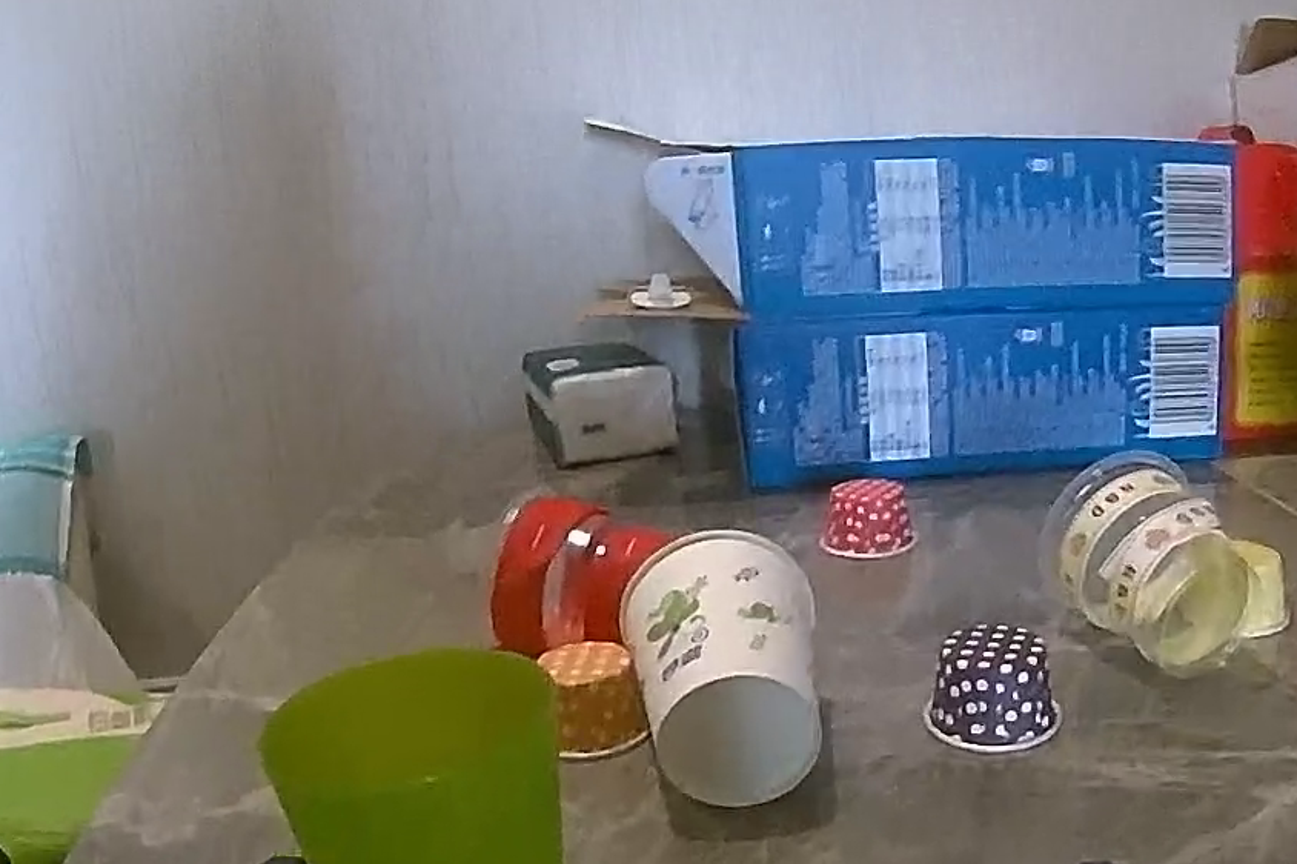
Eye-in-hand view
[request] Which way would a fan aimed from the green plastic cup at (455, 852) at the white paper cup at (719, 617) push the air, left or right as seen by the camera?
1: left 2: right
[reply] 2: right
[request] Suppose the robot picks up the green plastic cup at (455, 852), then the white paper cup at (719, 617). Which way does its hand move between the picks, left or right?
1: left 2: right
[reply] 2: right
